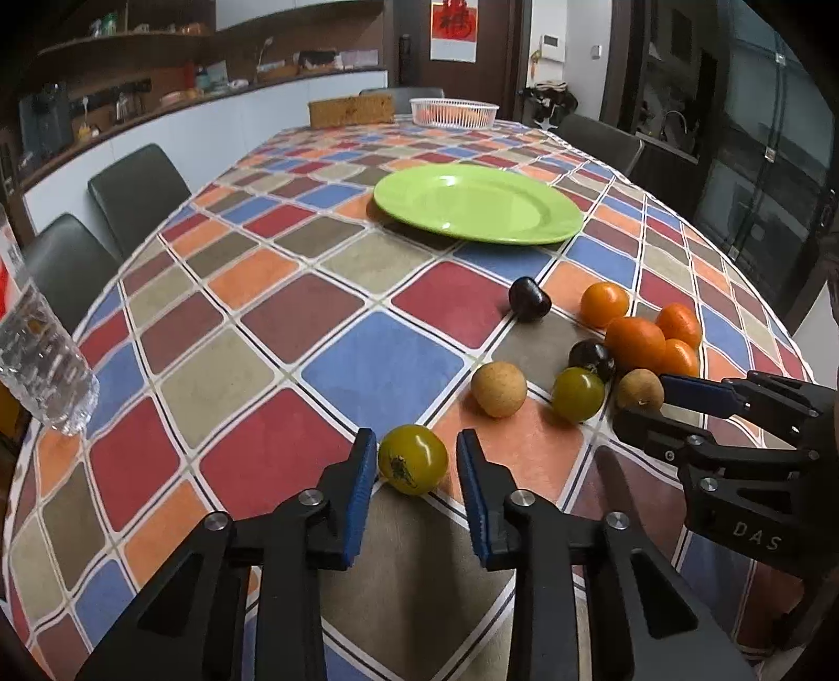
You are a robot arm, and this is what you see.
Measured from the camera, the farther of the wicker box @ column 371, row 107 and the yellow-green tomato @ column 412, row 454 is the wicker box.
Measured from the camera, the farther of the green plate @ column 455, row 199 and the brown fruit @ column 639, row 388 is the green plate.
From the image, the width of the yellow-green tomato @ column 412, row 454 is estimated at 2.8 centimeters.
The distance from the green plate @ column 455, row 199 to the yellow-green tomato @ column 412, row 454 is 29.5 centimeters.
